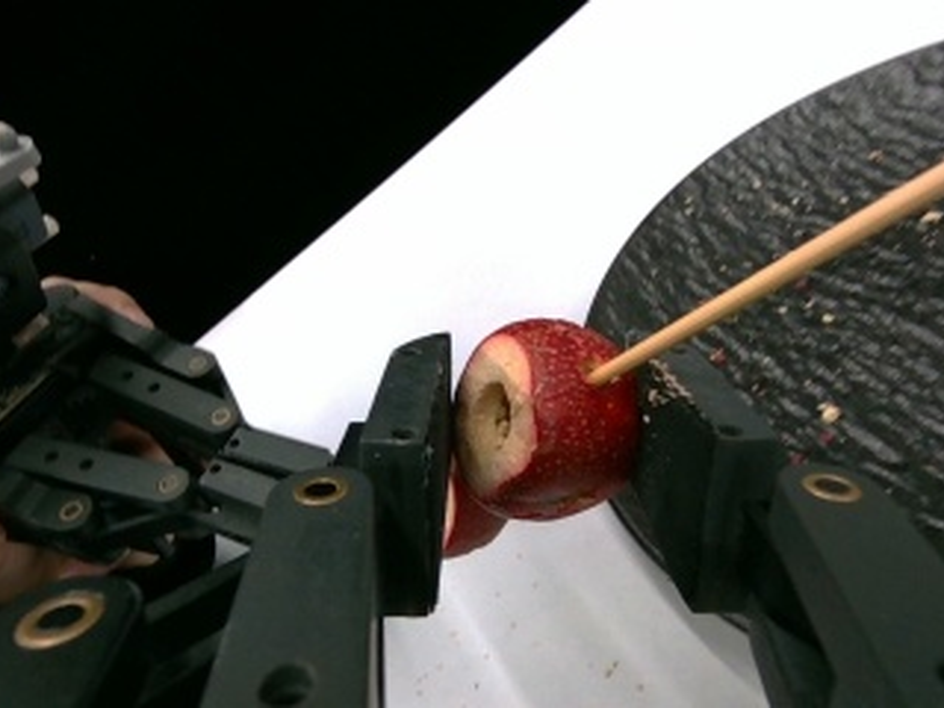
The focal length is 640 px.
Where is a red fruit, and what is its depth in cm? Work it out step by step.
Position in the image: (544, 426)
Endpoints: (547, 320), (547, 517)
Size in pixels = 517 - 320 = 197 px
Physical size ≈ 2.8 cm
Depth = focal length · physical size / size in pixels = 640 · 2.8 / 197 = 9.1 cm
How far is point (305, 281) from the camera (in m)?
0.470
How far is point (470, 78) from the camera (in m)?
0.958
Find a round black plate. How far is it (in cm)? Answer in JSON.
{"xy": [856, 343], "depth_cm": 17.3}
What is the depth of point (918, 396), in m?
0.154
